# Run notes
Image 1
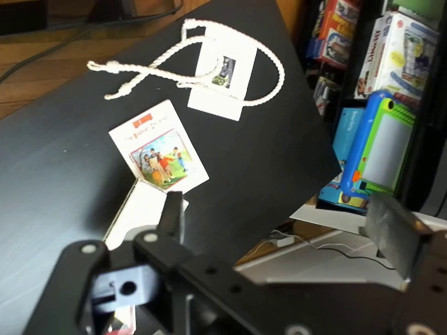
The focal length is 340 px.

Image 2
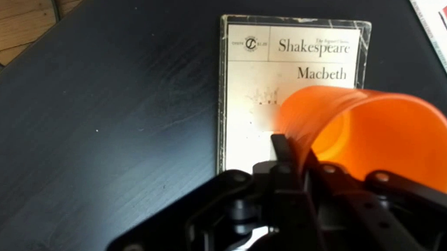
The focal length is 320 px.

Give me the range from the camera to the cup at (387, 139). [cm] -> 18.5 centimetres
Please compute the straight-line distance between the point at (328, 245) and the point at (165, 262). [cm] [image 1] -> 138.4 centimetres
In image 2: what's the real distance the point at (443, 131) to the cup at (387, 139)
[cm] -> 3.7 centimetres
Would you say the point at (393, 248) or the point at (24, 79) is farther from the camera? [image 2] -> the point at (24, 79)
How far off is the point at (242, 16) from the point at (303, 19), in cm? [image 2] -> 4.3 centimetres
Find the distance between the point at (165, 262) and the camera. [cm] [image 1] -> 9.9 centimetres
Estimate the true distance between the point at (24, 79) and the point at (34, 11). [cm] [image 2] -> 52.8 centimetres
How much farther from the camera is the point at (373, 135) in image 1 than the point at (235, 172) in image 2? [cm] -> 92.5 centimetres
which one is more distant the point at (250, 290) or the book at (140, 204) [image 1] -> the book at (140, 204)
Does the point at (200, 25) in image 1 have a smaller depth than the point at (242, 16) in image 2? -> no
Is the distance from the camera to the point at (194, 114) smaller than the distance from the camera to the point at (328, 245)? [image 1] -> yes
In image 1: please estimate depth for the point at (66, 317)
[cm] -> 7.9 centimetres
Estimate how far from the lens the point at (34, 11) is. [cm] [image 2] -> 64.2 centimetres
